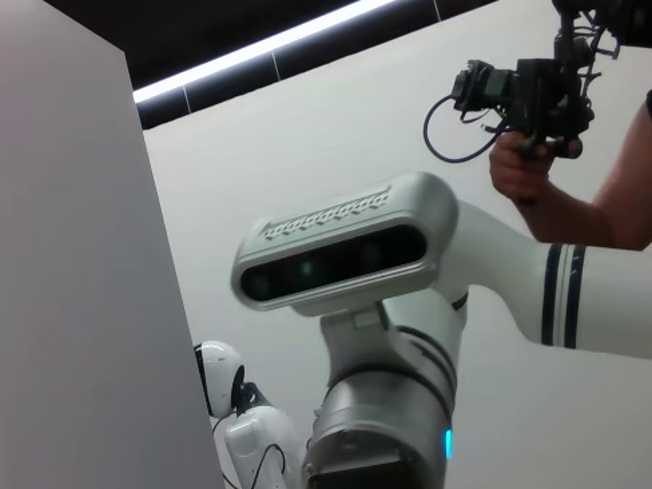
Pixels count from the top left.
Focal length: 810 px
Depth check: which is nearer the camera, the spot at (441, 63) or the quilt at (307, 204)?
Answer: I don't see a quilt.
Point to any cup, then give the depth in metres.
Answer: I can't find the cup in this picture.
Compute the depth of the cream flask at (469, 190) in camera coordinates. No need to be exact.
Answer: This image doesn't seem to have a cream flask in it.
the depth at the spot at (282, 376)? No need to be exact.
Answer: Around 2.7 m.
